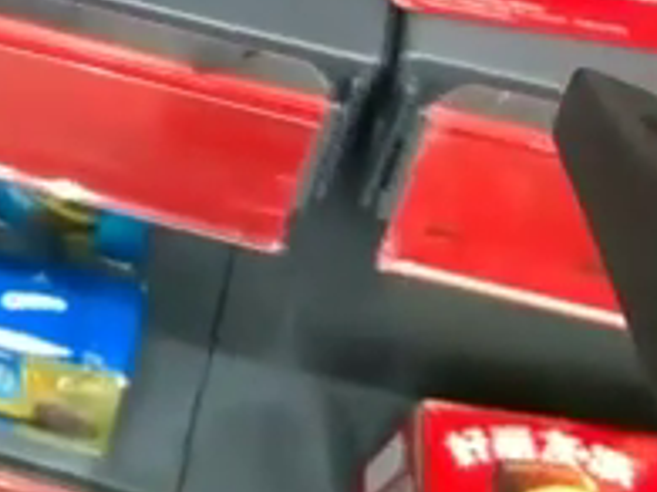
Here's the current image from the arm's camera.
Q1. What's the camera depth reading for the spot at [550, 456]?
A1. Close to 21 inches.

Q2. What's the camera depth reading for the spot at [109, 338]?
A2. Close to 19 inches.

Q3. What's the camera depth reading for the spot at [554, 96]?
A3. Close to 9 inches.

Q4. What's the camera depth reading for the spot at [109, 433]?
A4. Close to 22 inches.

Q5. What's the camera depth reading for the spot at [217, 433]?
A5. Close to 24 inches.

Q6. What's the camera depth reading for the spot at [402, 69]?
A6. Close to 9 inches.

Q7. Between the spot at [402, 69] and the spot at [109, 433], how far is it?
A7. Looks like 14 inches.

